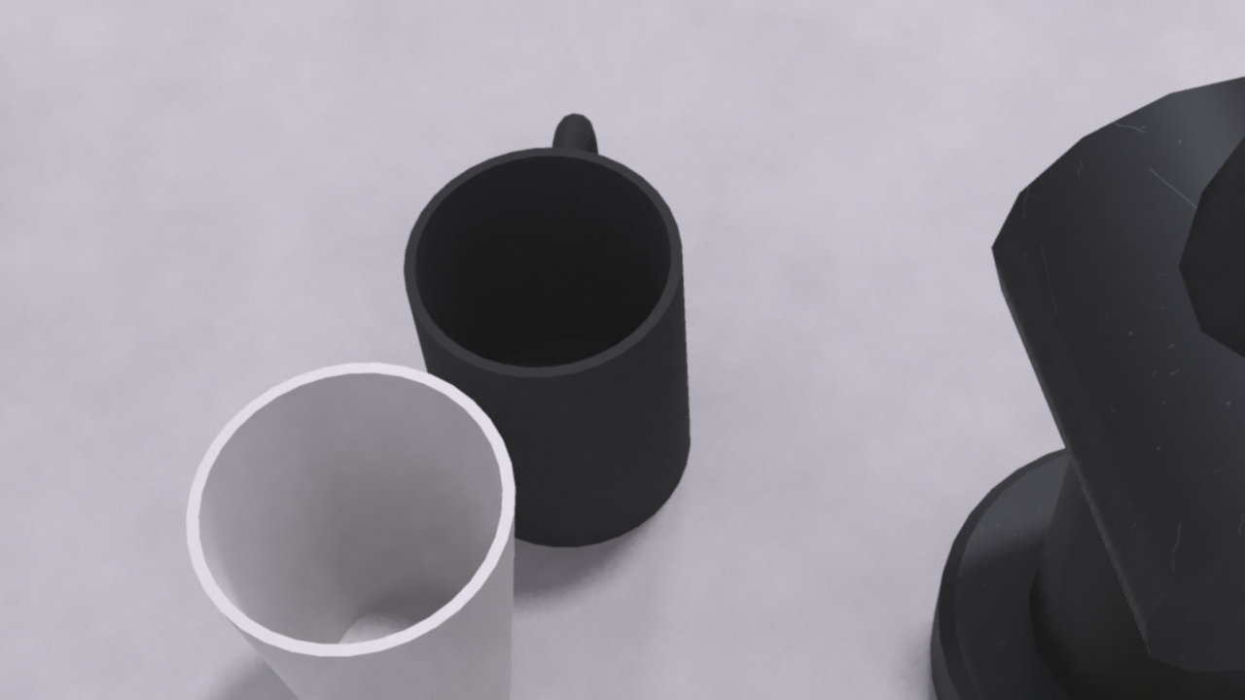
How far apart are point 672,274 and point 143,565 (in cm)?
19.4

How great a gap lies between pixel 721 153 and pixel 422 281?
16.1cm

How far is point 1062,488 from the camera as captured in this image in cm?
47.7

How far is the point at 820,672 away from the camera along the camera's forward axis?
0.561 metres

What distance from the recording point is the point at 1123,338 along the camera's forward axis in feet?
1.305

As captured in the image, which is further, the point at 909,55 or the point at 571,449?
the point at 909,55

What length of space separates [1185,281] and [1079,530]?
0.091 m

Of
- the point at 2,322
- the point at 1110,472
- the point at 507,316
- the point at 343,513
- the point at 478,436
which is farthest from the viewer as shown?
the point at 2,322

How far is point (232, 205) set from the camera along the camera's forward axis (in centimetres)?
66.1

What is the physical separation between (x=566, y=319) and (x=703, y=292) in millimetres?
50

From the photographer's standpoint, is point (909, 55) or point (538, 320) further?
point (909, 55)

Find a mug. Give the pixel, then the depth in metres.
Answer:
(554, 299), 0.602 metres

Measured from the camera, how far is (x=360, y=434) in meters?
0.511

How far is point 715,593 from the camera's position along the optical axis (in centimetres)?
57.6

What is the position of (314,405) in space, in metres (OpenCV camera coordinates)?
(-0.079, 0.014, 0.498)

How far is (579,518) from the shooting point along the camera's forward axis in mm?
571

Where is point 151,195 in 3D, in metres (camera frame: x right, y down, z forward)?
(-0.161, -0.053, 0.665)

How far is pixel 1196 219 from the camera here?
393 mm
